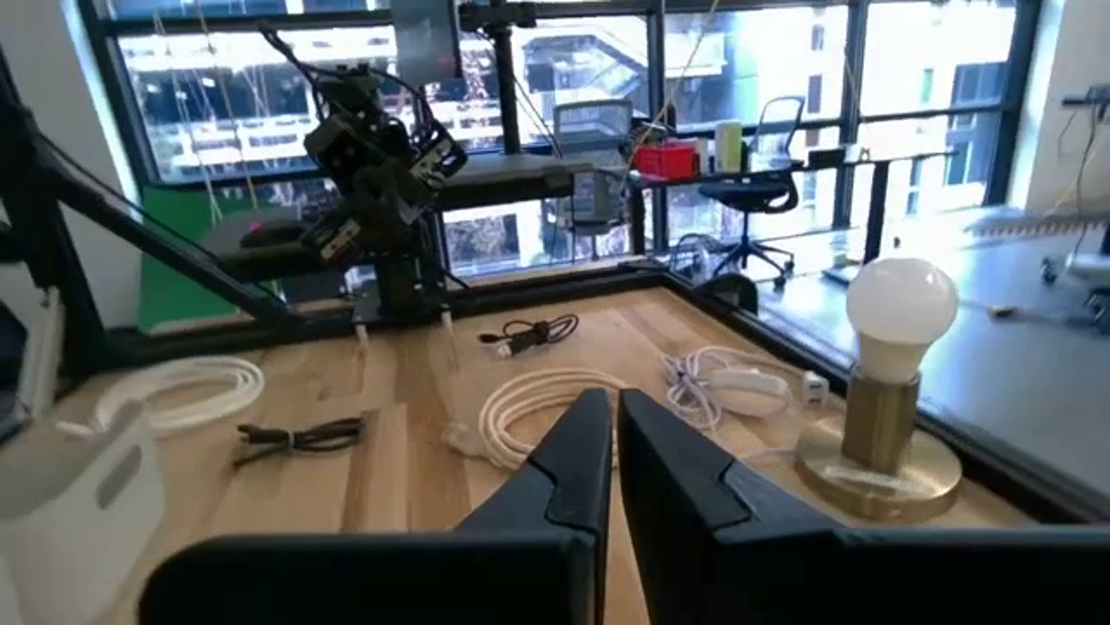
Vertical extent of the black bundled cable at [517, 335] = 20 millimetres.
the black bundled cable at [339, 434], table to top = 16 millimetres.
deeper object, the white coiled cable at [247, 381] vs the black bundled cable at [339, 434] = The white coiled cable.
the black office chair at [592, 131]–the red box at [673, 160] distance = 1281 millimetres.
